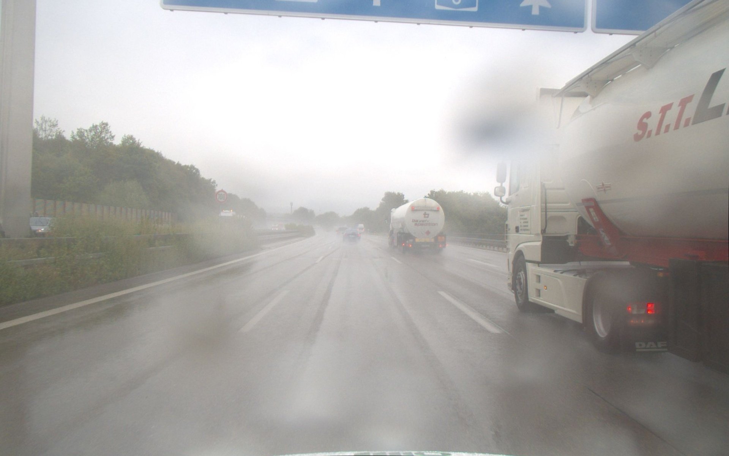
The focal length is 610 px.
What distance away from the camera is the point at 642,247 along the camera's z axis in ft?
21.5

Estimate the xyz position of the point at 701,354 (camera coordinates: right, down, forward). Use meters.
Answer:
(3.39, 1.27, 6.27)

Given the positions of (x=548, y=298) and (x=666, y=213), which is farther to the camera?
(x=548, y=298)

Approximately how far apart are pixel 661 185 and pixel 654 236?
1.87ft

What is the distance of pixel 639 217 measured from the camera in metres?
7.36

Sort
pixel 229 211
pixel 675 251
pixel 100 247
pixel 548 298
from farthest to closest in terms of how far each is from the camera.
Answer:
pixel 229 211 → pixel 100 247 → pixel 548 298 → pixel 675 251

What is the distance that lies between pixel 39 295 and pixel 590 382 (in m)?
10.6

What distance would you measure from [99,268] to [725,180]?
13353 mm

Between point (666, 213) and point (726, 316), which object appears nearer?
point (726, 316)

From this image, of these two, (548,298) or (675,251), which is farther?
(548,298)

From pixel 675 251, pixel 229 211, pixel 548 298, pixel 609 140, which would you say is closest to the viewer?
pixel 675 251

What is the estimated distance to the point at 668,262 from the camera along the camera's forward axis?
6.89m

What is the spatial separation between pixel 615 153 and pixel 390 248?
28.7 meters

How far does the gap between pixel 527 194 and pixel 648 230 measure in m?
4.12

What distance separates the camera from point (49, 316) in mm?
10262

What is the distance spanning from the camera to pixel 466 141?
15.0 meters

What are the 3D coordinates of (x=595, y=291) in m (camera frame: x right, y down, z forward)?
(2.99, 0.85, 8.15)

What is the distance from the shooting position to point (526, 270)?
451 inches

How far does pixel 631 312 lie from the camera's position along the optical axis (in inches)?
258

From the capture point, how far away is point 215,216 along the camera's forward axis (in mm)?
35599

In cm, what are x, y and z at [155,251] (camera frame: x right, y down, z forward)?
(-696, 83, 1986)

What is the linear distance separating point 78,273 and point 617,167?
40.4ft

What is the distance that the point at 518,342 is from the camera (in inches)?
327
